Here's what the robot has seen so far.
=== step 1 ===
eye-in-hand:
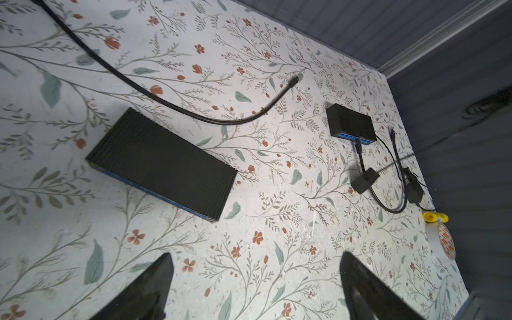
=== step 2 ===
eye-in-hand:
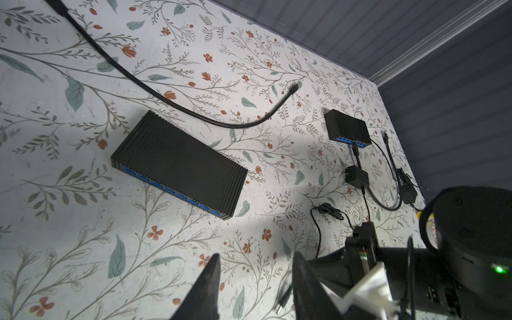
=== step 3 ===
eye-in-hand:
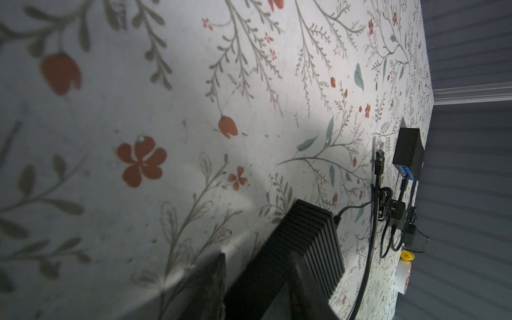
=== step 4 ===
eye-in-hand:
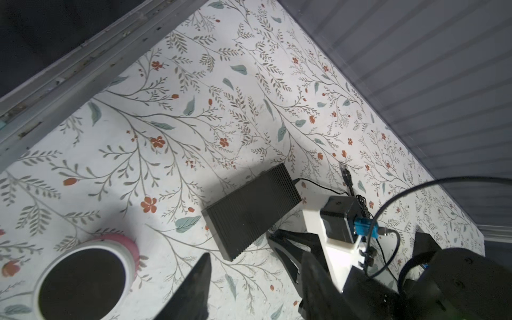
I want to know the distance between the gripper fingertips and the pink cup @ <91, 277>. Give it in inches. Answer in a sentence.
The gap between the jaw tips and the pink cup @ <91, 277> is about 5.8 inches.
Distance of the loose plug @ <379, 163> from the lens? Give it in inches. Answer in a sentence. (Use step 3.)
From the lens, the loose plug @ <379, 163> is about 10.0 inches away.
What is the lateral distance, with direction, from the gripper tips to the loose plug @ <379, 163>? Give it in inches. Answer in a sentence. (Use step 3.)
The side-to-side move that centers the gripper on the loose plug @ <379, 163> is 7.0 inches to the right.
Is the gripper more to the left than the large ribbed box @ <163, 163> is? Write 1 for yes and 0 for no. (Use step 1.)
0
